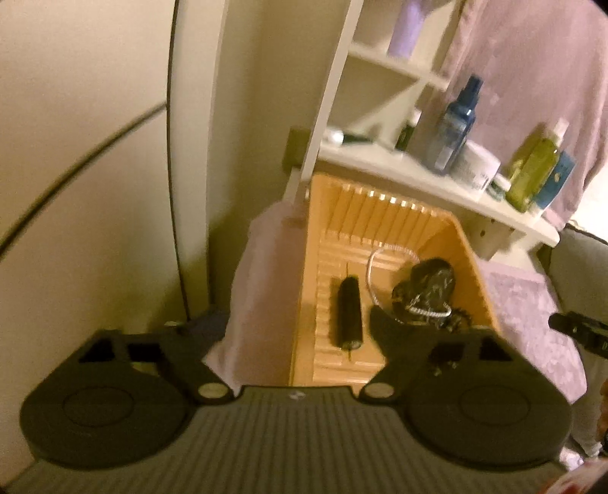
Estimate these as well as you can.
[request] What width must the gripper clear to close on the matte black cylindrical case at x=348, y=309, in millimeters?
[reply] The physical width of the matte black cylindrical case at x=348, y=309 comes out to 25 millimeters.
